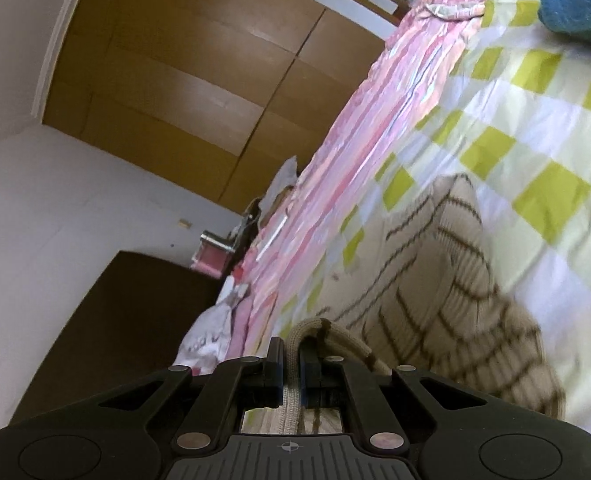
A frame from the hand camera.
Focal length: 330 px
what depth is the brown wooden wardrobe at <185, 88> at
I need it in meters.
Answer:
2.059 m
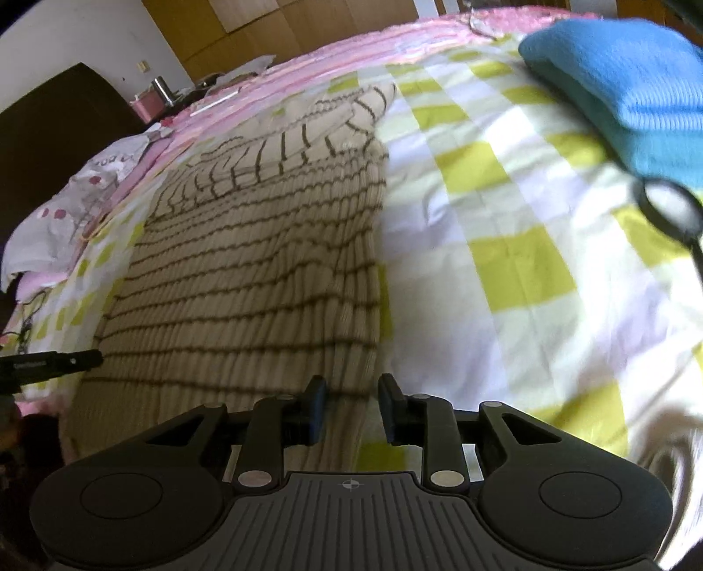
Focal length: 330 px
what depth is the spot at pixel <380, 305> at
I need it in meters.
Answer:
0.190 m
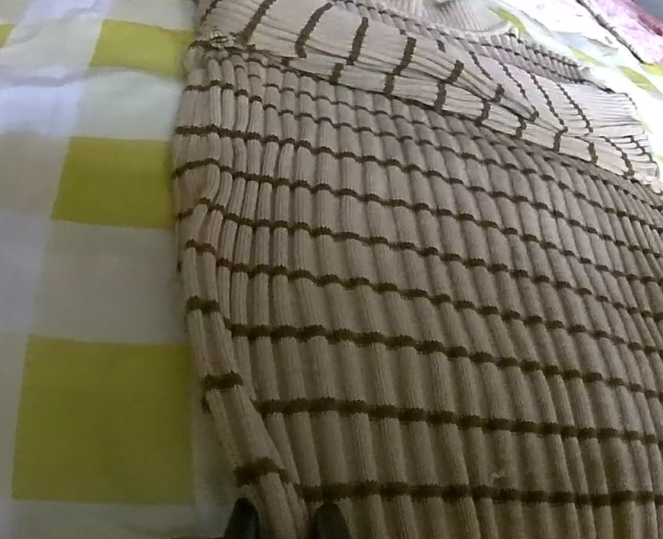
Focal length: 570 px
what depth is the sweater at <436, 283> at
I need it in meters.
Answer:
0.231 m
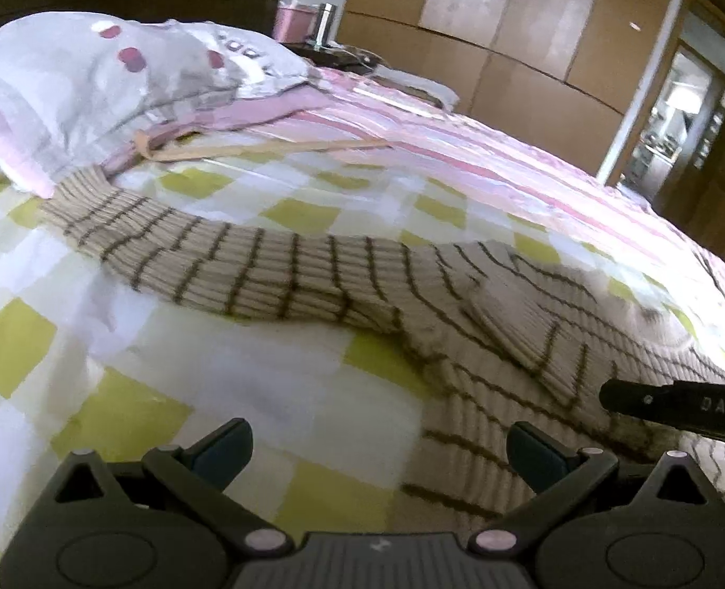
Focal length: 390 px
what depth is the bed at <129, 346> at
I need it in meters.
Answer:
0.180 m
